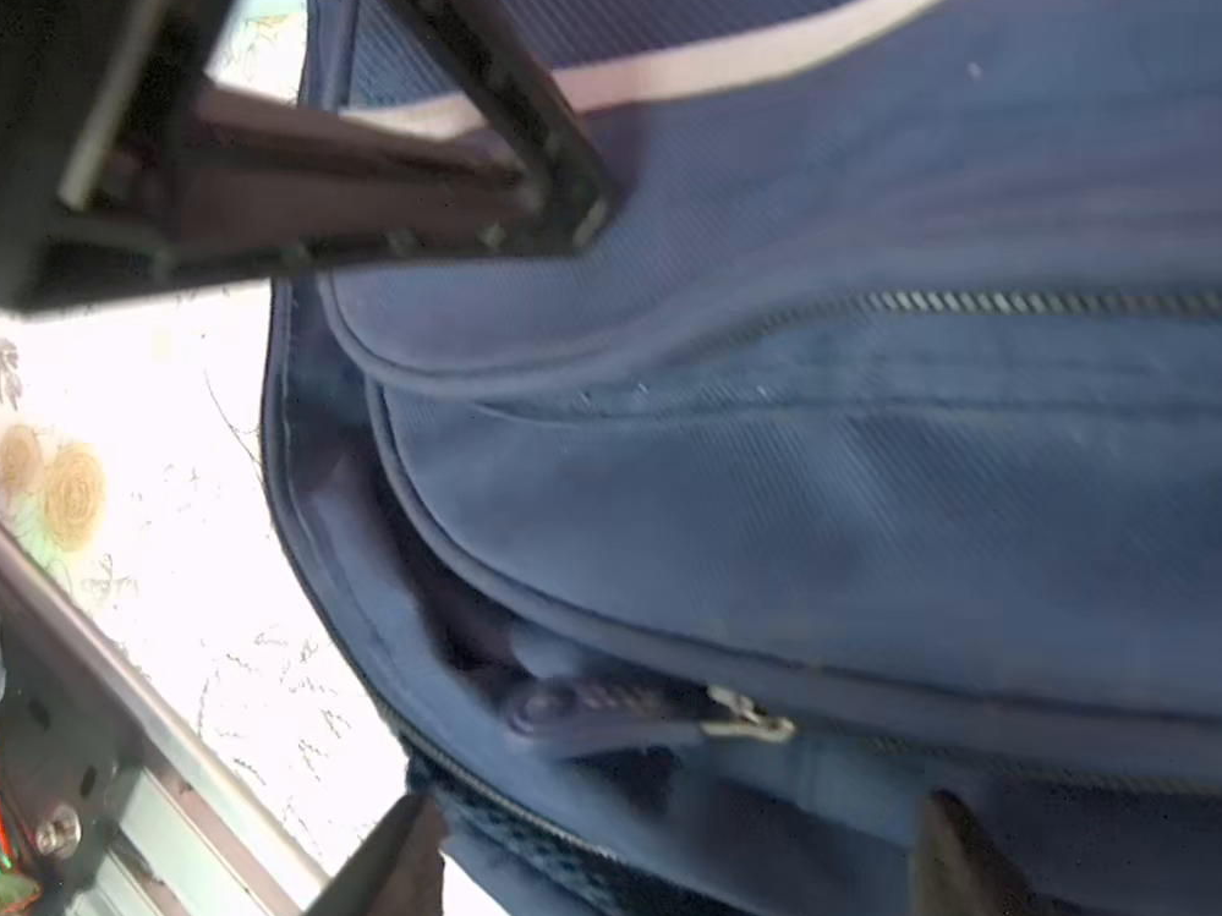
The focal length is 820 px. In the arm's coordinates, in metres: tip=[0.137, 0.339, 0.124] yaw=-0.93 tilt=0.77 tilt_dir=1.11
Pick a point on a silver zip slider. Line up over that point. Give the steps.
Silver zip slider: pixel (750, 722)
Spot straight below the gripper: (777, 758)
Error right in the image ≈ -0.003 m
Error up in the image ≈ 0.006 m
Image right, in the arm's axes = (cos(yaw), sin(yaw)) = (cos(-0.93), sin(-0.93)) = (0.598, -0.802)
Image up, in the arm's axes = (-sin(yaw), cos(yaw)) = (0.802, 0.598)
Move = error right × image right + error up × image up = -0.003 × (0.598, -0.802) + 0.006 × (0.802, 0.598) = (0.003, 0.006) m
Goal = tip + move = (0.137, 0.339) + (0.003, 0.006) = (0.140, 0.345) m
Distance to move = √(0.003² + 0.006²) = 0.007 m
Lined up to begin with (within 0.02 m)? 0.007 < 0.02, so yes
